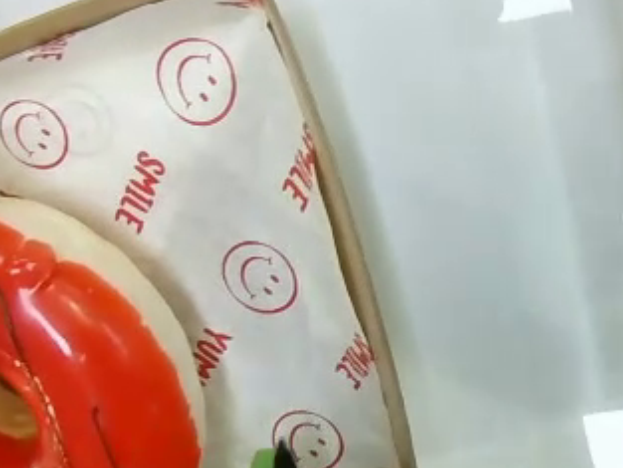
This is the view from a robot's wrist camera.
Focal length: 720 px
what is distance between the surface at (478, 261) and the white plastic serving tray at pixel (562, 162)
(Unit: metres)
0.027m.
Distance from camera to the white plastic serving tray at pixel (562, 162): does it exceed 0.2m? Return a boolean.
False
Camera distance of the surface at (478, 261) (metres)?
0.145m.
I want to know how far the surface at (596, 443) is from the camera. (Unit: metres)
0.156m.
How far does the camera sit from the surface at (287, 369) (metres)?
0.162m.
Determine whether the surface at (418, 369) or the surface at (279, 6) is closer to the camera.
The surface at (279, 6).
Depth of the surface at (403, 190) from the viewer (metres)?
0.143m.
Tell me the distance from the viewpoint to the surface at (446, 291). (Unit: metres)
0.149m.
